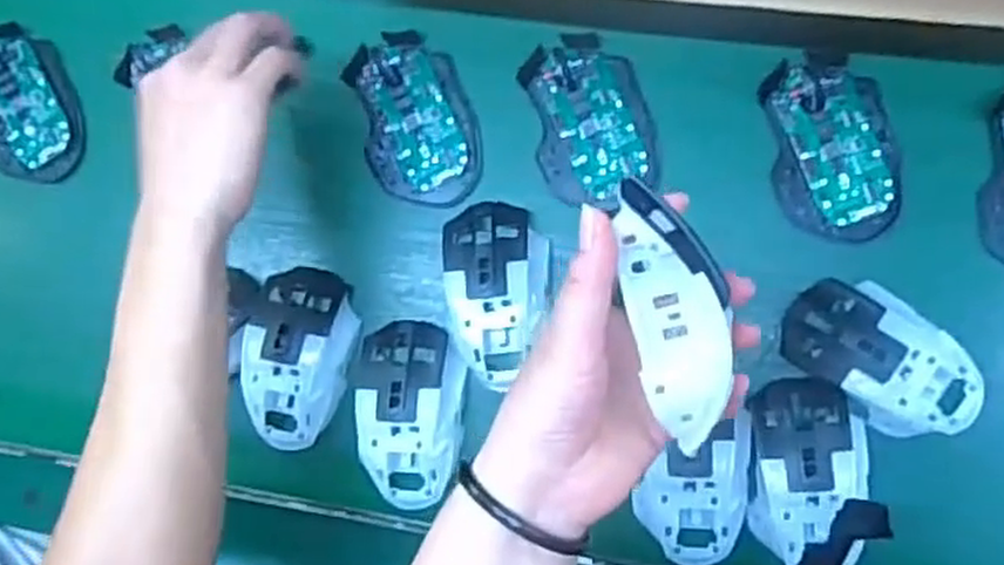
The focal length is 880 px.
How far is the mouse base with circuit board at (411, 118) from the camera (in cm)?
57.7
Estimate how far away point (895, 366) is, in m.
0.496
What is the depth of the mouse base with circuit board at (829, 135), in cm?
53.3
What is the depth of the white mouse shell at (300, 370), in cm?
57.1
